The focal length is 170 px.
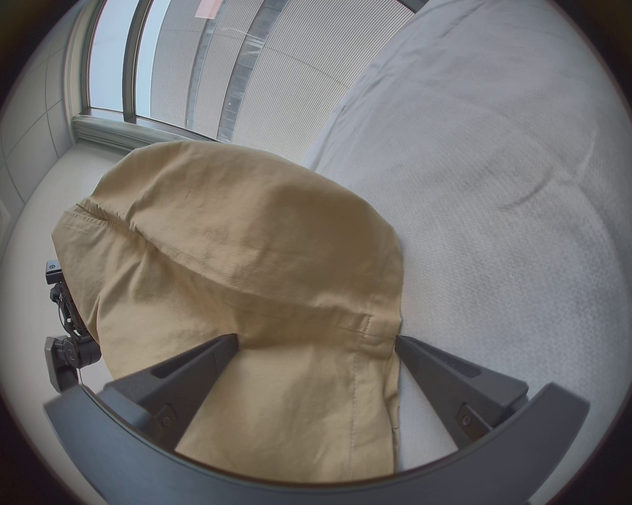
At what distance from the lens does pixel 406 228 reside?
11.3cm

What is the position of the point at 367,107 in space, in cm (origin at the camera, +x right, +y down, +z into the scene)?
(10.4, -29.3, 27.2)

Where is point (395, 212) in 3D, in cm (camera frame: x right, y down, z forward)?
(6.4, -3.2, 12.7)

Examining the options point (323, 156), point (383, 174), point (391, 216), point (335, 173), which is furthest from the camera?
point (323, 156)

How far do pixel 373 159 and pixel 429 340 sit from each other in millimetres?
196

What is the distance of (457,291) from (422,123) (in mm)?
155

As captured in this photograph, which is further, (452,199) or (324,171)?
(324,171)

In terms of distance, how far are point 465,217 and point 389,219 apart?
2.46 inches

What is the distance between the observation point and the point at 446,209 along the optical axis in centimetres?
8.6

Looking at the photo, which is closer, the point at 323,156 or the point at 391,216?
the point at 391,216

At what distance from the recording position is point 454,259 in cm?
7.5

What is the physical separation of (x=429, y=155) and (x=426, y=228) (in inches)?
2.55

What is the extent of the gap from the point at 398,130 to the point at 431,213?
0.420 feet

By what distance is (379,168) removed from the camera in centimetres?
16.9

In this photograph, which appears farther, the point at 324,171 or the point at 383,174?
the point at 324,171

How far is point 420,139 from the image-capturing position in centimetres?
12.0

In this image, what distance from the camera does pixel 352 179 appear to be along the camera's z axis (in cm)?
22.0

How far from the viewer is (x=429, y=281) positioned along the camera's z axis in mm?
84

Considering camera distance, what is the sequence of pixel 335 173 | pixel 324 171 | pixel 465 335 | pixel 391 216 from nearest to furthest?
pixel 465 335 < pixel 391 216 < pixel 335 173 < pixel 324 171

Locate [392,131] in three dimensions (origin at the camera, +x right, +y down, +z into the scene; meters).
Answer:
(0.090, -0.143, 0.165)

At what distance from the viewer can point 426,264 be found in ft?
0.295

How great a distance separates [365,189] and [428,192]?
8.7 cm

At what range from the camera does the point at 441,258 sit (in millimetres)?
82
